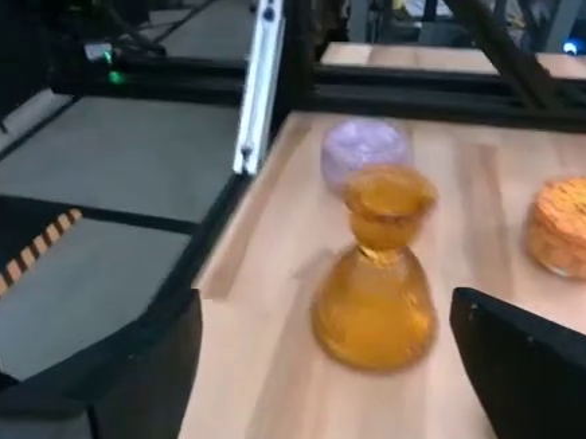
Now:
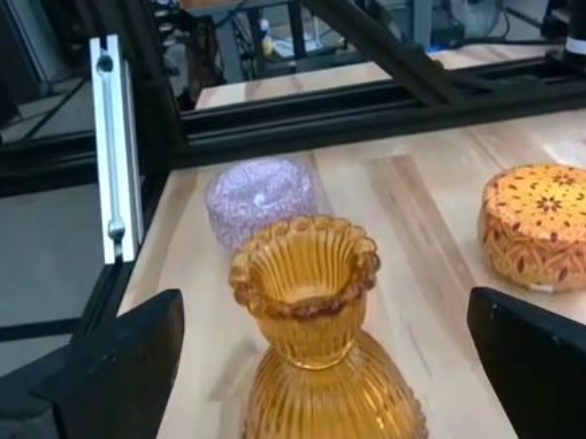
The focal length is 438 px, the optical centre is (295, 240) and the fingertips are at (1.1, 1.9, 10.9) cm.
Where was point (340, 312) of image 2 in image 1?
[403, 226]
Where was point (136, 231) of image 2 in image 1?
[261, 153]
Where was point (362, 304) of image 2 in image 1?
[417, 228]
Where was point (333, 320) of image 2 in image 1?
[397, 229]
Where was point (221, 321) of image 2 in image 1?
[310, 231]
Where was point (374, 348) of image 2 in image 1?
[417, 269]
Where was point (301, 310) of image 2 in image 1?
[382, 217]
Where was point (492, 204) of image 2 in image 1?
[541, 200]
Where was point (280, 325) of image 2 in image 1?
[365, 224]
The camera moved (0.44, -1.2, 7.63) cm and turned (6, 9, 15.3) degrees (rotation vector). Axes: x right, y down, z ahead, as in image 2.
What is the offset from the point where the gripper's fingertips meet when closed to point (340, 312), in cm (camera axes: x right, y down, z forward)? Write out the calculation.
In image 1: (403, 226)
Lens distortion: small
Without the rotation = (403, 226) rotated by (-6, -9, -15.3) degrees = (332, 253)
Shift in y = 253 − 312 = -59 px
Pixels from centre = 253 − 240 = 13 px
Depth = (focal length × move down − pixels from centre × move ahead) / shift = (438 × (-1.2) − 13 × 7.63) / (-59) = (-525.6 − 99.19) / (-59) = -624.79 / (-59) = 10.6 cm
Right of the camera = (x − centre x) × depth / focal length = (340 − 295) × 10.6 / 438 = 1.1 cm
Down from the camera = (y − centre y) × depth / focal length = (312 − 240) × 10.6 / 438 = 1.7 cm
From the fingertips = (right, down, depth) − fingertips = (1.1, 1.7, 10.6) − (1.1, 1.9, 10.9) = (0.0, -0.2, -0.3) cm
Between the fingers? yes
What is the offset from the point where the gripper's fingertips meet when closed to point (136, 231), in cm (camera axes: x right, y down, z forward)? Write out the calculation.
In image 1: (261, 153)
Lens distortion: small
Without the rotation = (261, 153) rotated by (-6, -9, -15.3) degrees = (176, 219)
Shift in x = 176 − 136 = 40 px
Pixels from centre = 176 − 295 = -119 px
Depth = (focal length × move right − pixels from centre × move ahead) / shift = (438 × 0.44 − (-119) × 7.63) / 40 = (192.72 − (-907.97)) / 40 = 1100.69 / 40 = 27.5 cm
Right of the camera = (x − centre x) × depth / focal length = (136 − 295) × 27.5 / 438 = -10.0 cm
Down from the camera = (y − centre y) × depth / focal length = (231 − 240) × 27.5 / 438 = -0.6 cm
From the fingertips = (right, down, depth) − fingertips = (-10.0, -0.6, 27.5) − (1.1, 1.9, 10.9) = (-11.1, -2.5, 16.6) cm
Between the fingers? no
